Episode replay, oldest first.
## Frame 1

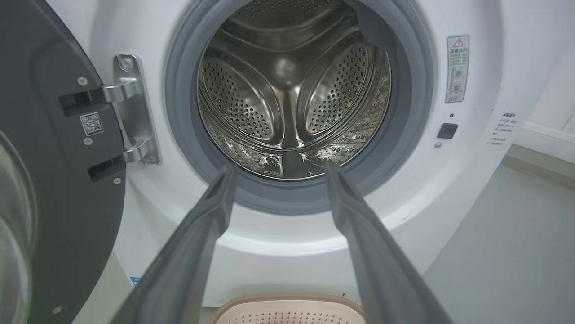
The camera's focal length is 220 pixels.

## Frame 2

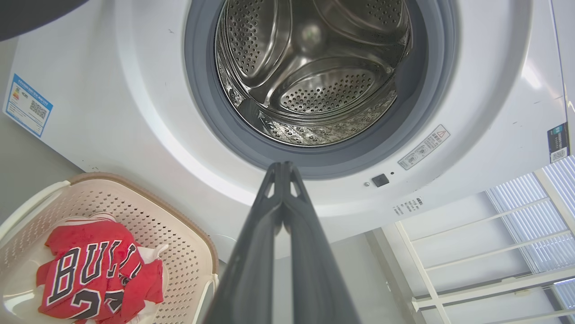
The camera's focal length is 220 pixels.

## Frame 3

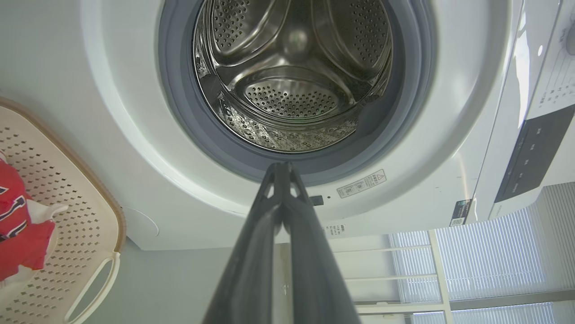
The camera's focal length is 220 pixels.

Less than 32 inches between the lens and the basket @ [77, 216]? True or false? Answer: True
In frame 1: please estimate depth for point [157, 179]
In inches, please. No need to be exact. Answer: 13 inches
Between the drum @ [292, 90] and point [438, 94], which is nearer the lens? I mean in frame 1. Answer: Point [438, 94]
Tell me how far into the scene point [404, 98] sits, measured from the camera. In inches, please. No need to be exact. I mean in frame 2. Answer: 13 inches
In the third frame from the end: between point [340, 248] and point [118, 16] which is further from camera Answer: Point [340, 248]
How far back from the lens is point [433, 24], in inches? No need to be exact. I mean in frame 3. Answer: 9 inches
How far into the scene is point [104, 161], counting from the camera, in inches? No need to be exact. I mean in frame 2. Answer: 16 inches
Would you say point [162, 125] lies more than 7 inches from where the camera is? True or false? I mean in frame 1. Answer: True
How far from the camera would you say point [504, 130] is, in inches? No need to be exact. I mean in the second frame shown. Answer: 11 inches
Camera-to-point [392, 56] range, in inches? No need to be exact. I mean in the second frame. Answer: 24 inches
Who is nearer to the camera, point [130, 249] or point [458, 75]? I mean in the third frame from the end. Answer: Point [458, 75]
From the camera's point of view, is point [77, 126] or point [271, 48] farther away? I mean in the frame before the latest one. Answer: Point [271, 48]
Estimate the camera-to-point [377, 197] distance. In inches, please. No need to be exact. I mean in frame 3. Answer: 15 inches
